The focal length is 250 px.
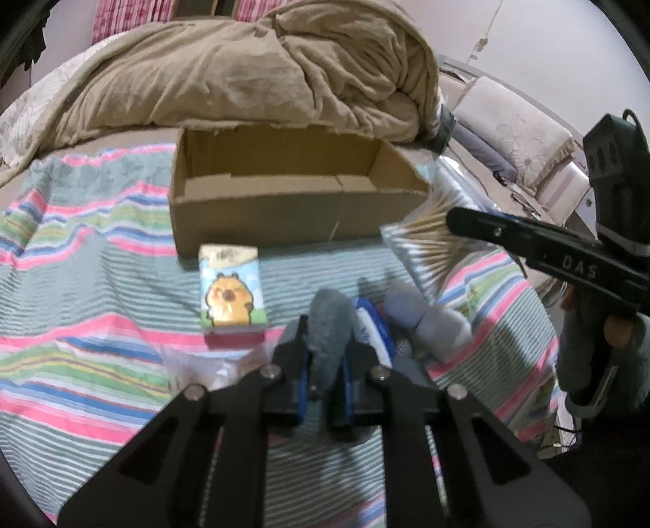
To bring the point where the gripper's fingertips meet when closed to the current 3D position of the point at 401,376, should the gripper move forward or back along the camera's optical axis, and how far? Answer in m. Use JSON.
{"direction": "back", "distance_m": 0.055}

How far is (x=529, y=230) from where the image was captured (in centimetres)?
9.7

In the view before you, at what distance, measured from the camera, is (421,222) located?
0.551 feet

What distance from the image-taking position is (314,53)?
0.40 metres

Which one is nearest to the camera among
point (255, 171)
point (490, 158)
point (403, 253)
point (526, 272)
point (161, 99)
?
point (403, 253)

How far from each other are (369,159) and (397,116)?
14.17 inches

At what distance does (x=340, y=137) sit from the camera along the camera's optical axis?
28.2 cm

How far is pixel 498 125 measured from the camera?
0.94 m

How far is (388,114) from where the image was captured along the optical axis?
0.53 meters

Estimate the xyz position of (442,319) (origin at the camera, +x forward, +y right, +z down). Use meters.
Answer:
(0.194, 0.104, 0.050)

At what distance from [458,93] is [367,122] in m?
1.33

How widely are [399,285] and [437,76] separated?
0.62 meters

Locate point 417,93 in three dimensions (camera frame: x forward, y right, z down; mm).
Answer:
(539, 264, -470)

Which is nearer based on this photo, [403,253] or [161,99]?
[403,253]

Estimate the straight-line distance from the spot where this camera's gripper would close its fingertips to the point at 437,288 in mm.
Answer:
89

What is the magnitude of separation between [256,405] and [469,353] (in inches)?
9.32

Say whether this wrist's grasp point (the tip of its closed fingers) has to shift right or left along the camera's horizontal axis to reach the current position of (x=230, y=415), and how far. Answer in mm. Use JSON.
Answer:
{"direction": "left", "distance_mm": 25}

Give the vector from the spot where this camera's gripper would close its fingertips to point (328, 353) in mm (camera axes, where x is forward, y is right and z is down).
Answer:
(-37, 3, 1)

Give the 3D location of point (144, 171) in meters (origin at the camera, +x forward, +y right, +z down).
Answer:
(0.226, -0.212, -0.108)

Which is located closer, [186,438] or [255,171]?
[186,438]

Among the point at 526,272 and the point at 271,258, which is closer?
the point at 271,258

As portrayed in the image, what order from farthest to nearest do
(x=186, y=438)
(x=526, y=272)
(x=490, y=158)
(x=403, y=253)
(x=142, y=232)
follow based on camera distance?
(x=490, y=158), (x=526, y=272), (x=142, y=232), (x=403, y=253), (x=186, y=438)

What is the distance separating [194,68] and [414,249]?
48.6cm

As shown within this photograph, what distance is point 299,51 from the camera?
0.40 meters

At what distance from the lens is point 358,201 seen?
0.682 ft

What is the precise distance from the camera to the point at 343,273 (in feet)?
0.76

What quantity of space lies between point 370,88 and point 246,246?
49.9cm
